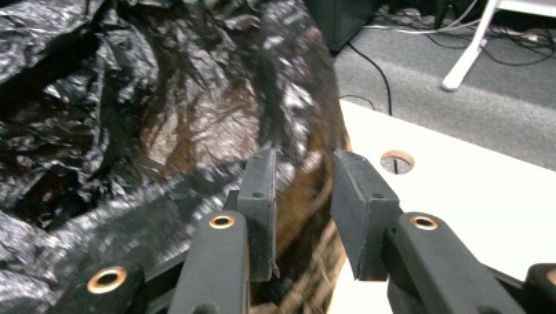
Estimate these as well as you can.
- Camera distance of the bag at (91, 113)? Reply in plain English.
- The bag at (91, 113) lies at roughly 245 millimetres from the camera.
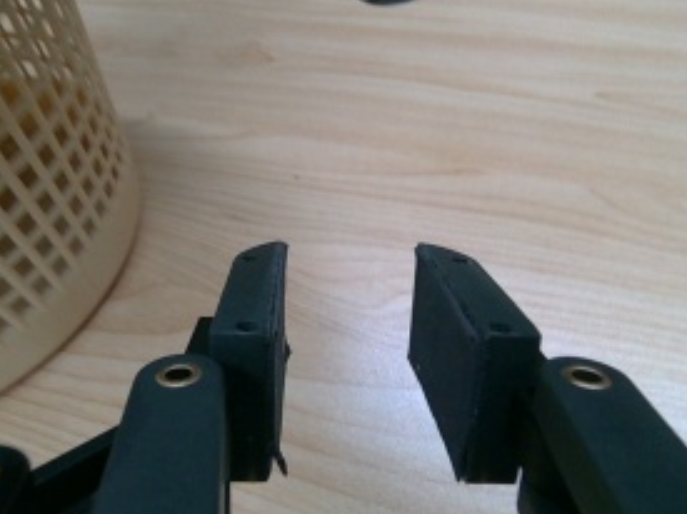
- Camera distance of the surface at (263, 63)? Reply in plain English.
- The surface at (263, 63) lies at roughly 311 millimetres from the camera.
